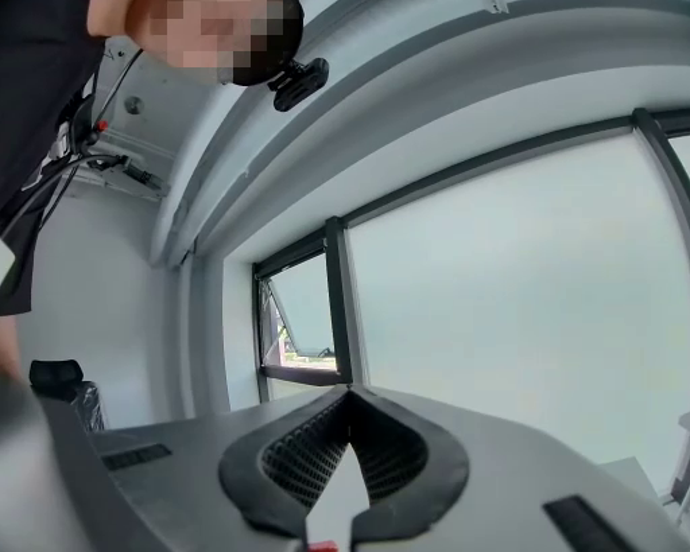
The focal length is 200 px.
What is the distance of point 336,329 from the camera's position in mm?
999

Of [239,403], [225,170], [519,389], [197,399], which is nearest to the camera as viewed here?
[519,389]

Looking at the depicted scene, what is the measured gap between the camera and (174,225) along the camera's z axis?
1.785 m

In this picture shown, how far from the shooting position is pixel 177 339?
5.732ft

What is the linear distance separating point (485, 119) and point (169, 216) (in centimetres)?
174.7

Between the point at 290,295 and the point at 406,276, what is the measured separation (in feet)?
3.263

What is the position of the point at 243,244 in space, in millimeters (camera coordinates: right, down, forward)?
(-673, -212, 1263)

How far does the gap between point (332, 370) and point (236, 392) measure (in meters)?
0.824

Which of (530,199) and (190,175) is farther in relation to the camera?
(190,175)

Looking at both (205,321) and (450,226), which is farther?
(205,321)

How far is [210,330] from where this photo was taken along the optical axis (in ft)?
4.994

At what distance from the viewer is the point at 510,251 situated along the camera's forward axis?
0.656 metres

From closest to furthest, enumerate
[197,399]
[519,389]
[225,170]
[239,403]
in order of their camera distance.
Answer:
[519,389] < [225,170] < [239,403] < [197,399]

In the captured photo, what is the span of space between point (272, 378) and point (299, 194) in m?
1.325

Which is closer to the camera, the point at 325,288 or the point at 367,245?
the point at 367,245

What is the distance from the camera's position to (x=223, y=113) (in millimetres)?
601

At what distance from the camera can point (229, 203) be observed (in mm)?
1215

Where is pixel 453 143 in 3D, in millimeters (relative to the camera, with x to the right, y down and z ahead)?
(398, -494, 626)

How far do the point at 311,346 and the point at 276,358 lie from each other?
1.122 feet

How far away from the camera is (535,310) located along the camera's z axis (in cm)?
57.6

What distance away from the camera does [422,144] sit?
641 mm

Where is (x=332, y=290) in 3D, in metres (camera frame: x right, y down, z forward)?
(-0.067, 0.073, 1.050)

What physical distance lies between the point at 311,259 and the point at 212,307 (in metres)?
1.000
